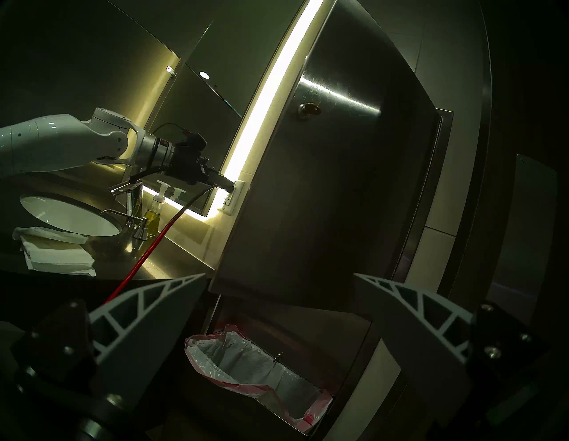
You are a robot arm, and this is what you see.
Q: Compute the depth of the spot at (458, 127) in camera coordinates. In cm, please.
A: The spot at (458, 127) sits about 46.0cm away.
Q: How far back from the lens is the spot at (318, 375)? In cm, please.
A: Its depth is about 53.6cm.
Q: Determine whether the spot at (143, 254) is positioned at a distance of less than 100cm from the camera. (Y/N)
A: Y
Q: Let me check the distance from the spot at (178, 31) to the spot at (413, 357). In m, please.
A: They're about 1.605m apart.
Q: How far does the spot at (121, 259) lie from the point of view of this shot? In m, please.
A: Around 0.466m.
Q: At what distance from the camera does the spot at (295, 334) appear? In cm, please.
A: About 57.4cm from the camera.
